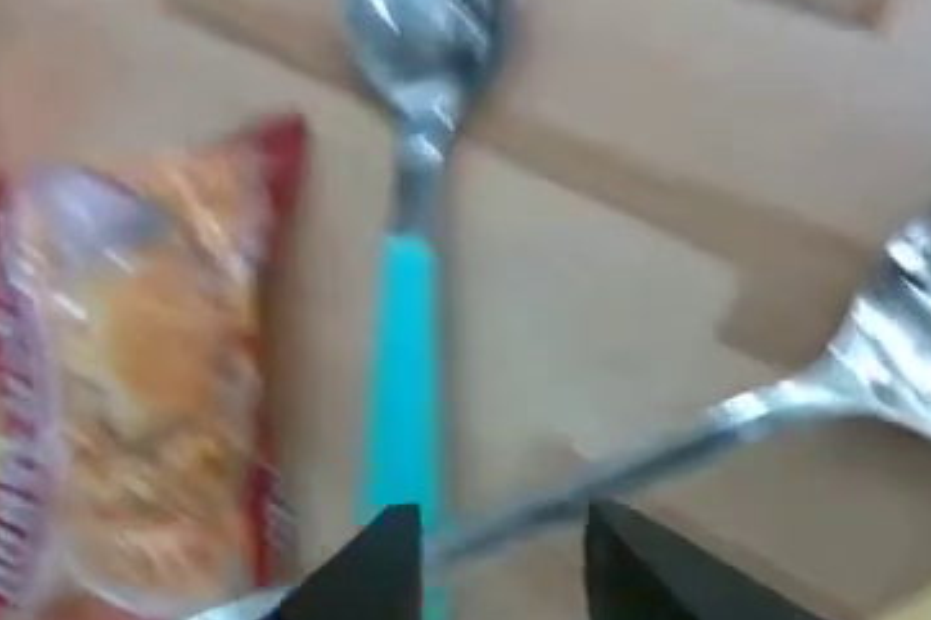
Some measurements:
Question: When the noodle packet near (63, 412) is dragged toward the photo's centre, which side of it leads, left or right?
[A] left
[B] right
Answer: [B] right

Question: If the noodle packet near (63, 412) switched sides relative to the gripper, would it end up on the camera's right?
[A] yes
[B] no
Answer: [A] yes

